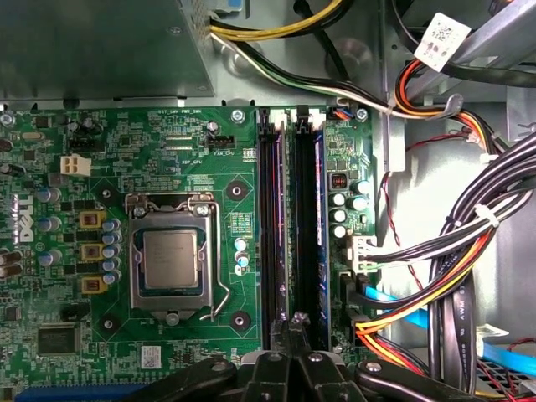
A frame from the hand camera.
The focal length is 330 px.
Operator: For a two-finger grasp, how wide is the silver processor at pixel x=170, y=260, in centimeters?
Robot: Approx. 2.9 centimeters
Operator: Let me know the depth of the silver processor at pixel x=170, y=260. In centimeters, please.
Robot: Approx. 18.6 centimeters
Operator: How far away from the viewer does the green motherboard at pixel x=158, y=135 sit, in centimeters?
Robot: Approx. 19.3 centimeters
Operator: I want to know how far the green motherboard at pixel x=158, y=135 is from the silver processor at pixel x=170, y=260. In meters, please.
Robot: Approx. 0.072 meters
